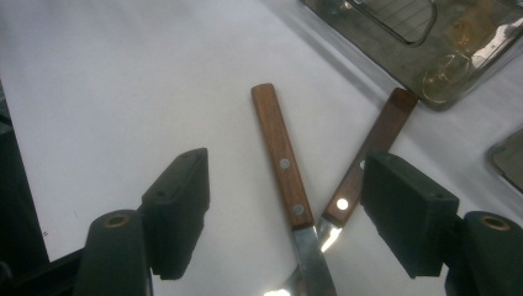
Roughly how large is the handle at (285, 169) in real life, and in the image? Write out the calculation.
Actual size ≈ 9.3 cm
Endpoints: (260, 85), (303, 227)
Apparent size = √((303 - 260)² + (227 - 85)²) = 148 px
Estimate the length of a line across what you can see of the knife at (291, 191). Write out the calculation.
Actual size ≈ 1.3 cm
Endpoints: (281, 194), (304, 188)
Apparent size = √((304 - 281)² + (194 - 188)²) = 24 px
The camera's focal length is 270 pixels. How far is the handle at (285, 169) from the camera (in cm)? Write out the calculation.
Distance from the camera = focal length · actual size / apparent size = 270 · 9.3 / 148 = 17.0 cm
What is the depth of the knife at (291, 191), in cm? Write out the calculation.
Distance from the camera = focal length · actual size / apparent size = 270 · 1.3 / 24 = 14.6 cm
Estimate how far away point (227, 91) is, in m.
0.195
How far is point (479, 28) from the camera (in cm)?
12.0
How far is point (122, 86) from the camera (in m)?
0.207
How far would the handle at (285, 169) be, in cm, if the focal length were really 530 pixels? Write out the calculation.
Distance from the camera = focal length · actual size / apparent size = 530 · 9.3 / 148 = 33.3 cm
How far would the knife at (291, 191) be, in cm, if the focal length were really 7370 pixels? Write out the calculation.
Distance from the camera = focal length · actual size / apparent size = 7370 · 1.3 / 24 = 399.2 cm
